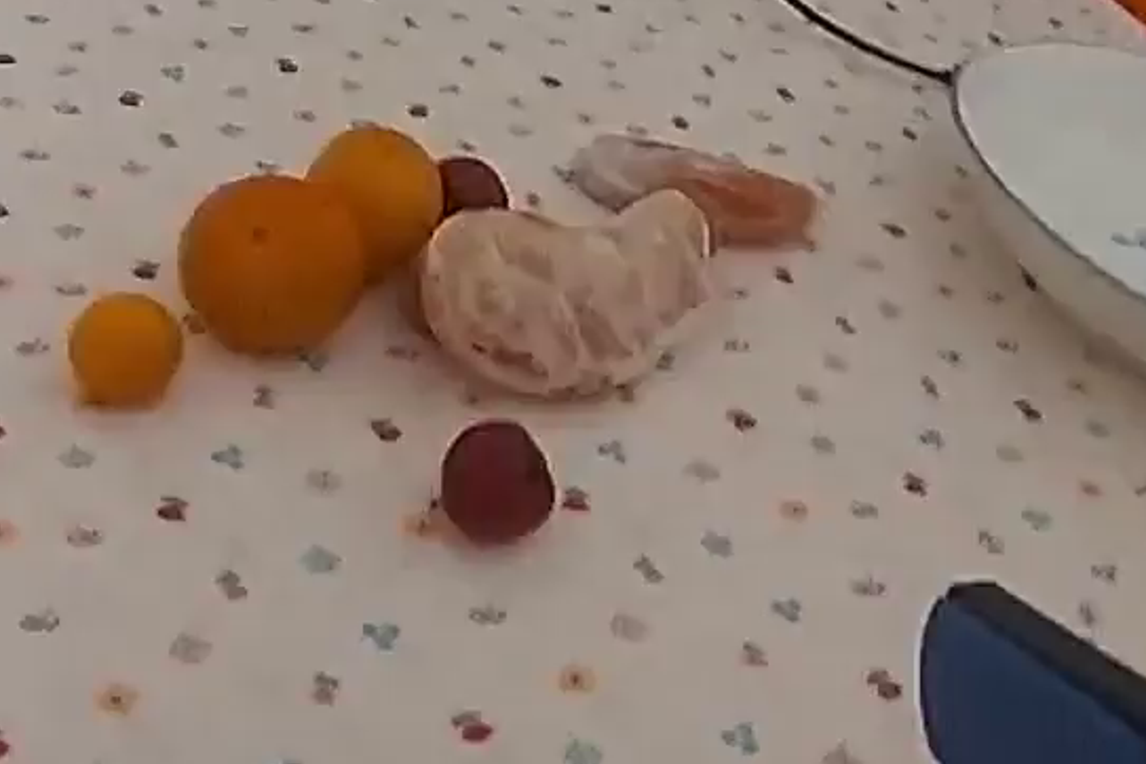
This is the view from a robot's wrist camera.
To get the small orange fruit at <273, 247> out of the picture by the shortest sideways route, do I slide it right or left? left
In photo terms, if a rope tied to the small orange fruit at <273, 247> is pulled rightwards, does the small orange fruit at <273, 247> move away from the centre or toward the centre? toward the centre
